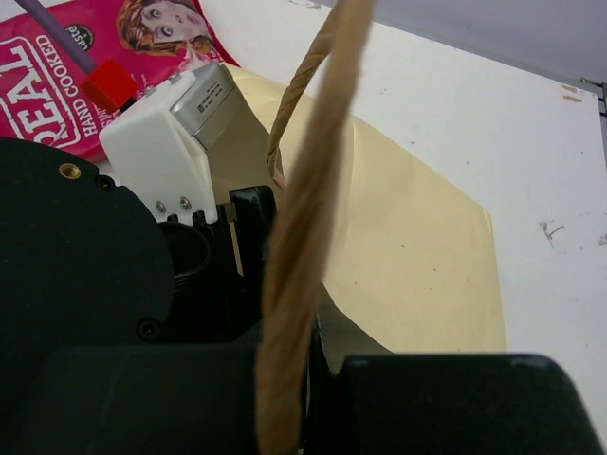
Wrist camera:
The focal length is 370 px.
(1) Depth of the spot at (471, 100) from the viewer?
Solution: Approximately 0.511m
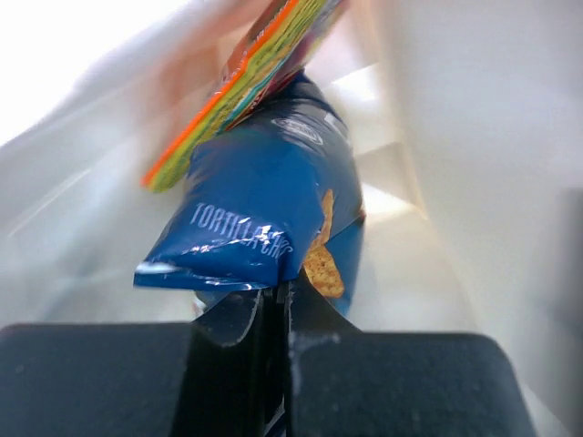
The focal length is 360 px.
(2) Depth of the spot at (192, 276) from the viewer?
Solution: Approximately 0.101m
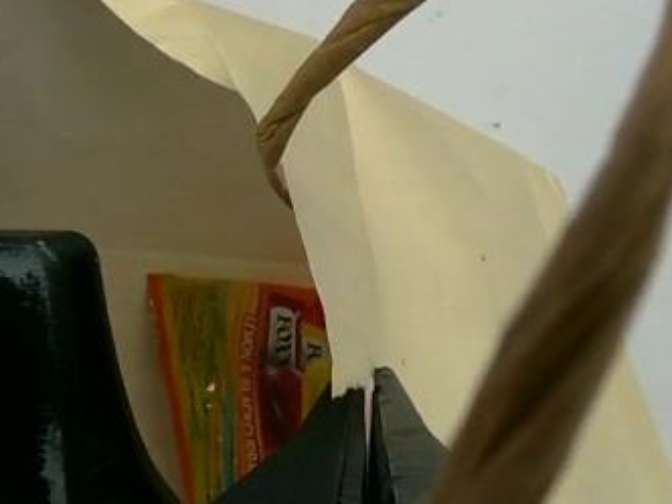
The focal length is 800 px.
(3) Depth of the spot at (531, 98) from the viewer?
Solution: Approximately 0.498m
